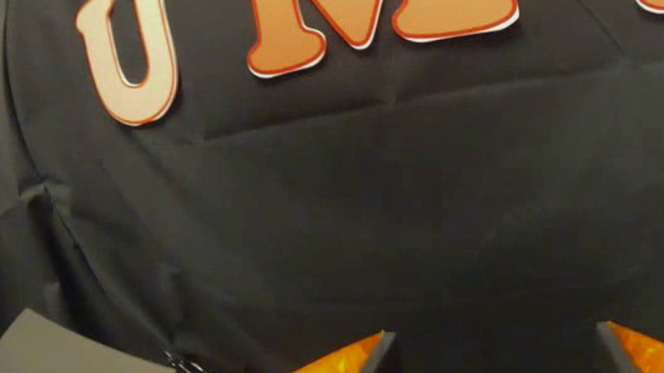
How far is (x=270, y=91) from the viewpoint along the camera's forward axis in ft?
1.914

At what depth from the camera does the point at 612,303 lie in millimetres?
562

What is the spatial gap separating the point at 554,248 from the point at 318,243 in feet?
1.259

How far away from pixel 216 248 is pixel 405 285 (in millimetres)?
382

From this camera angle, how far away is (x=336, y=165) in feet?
1.981

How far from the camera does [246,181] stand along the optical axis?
0.679 m

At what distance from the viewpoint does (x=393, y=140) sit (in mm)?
554

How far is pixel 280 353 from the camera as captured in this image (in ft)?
3.024

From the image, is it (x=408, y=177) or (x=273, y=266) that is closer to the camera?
(x=408, y=177)

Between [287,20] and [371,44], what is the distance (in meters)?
0.128

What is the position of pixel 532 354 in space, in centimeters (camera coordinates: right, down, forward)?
(36.2, 39.2, 67.3)

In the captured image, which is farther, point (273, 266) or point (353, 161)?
point (273, 266)

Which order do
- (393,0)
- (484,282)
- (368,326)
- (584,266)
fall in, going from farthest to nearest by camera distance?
1. (368,326)
2. (484,282)
3. (584,266)
4. (393,0)

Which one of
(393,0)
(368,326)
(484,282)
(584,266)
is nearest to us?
(393,0)

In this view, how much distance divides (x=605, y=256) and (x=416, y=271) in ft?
1.022

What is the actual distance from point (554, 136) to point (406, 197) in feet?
0.770

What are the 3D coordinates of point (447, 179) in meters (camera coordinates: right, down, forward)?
(0.160, -0.012, 0.554)

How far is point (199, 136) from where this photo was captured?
672 millimetres

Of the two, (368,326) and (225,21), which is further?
(368,326)

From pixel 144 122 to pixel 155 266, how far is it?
0.415m

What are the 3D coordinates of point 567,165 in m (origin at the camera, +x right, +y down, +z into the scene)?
(0.314, -0.033, 0.484)

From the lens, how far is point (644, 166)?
442mm

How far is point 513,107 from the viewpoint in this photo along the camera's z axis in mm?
476
